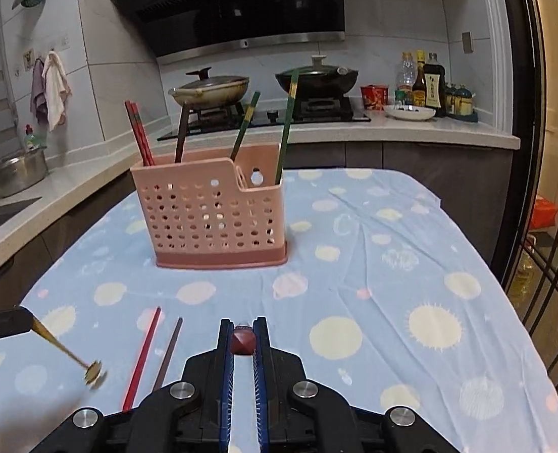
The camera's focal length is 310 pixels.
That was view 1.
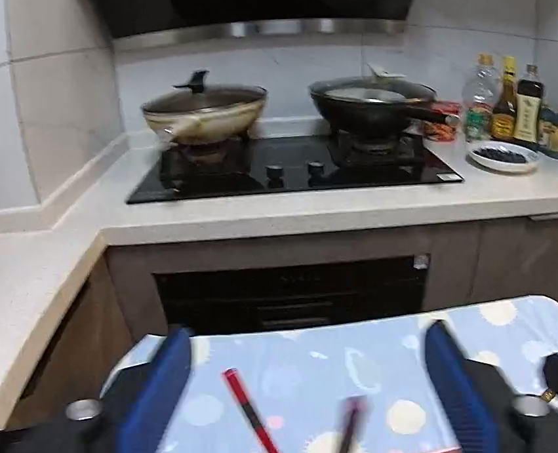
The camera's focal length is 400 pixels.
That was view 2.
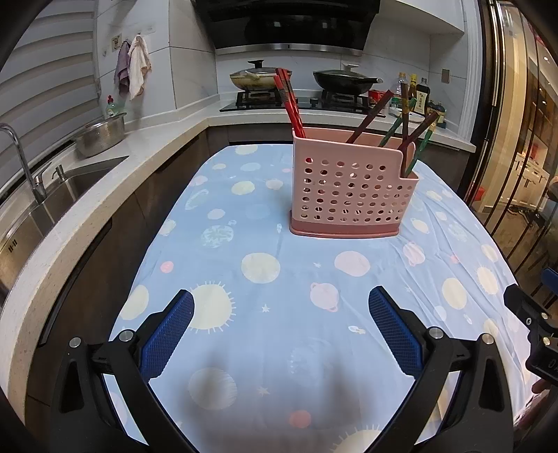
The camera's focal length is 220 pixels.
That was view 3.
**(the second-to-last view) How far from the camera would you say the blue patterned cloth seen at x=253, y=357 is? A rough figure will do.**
approximately 50 centimetres

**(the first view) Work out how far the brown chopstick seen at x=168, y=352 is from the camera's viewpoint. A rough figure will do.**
approximately 28 centimetres

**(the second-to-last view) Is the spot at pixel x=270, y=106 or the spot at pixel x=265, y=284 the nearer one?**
the spot at pixel x=265, y=284

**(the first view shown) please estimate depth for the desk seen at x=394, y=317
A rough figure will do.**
approximately 30 centimetres

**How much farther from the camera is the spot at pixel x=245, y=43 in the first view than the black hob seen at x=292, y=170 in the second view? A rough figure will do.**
30 centimetres

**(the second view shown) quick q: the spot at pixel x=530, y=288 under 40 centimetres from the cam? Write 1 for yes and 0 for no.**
0

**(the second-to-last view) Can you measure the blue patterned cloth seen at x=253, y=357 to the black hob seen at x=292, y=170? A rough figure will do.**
approximately 55 centimetres

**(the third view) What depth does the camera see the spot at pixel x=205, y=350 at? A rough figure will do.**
approximately 19 centimetres

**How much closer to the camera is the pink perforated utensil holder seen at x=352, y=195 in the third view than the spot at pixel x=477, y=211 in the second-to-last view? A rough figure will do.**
49 centimetres

